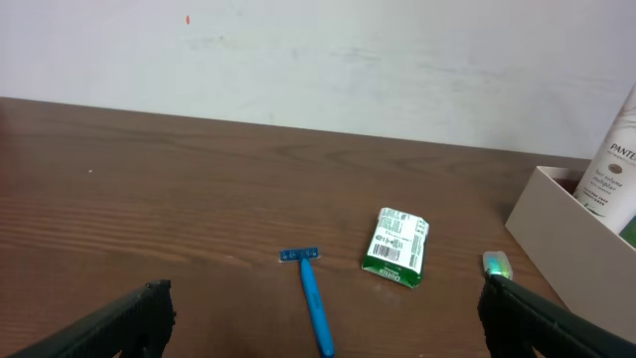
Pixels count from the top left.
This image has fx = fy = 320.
how far is the white bottle in front of gripper along the direction its pointing
Use m. Tell me briefly. Around 0.199m forward.
Which way must you shift to be aligned with the white bottle: left or right? Tell me briefly. Right!
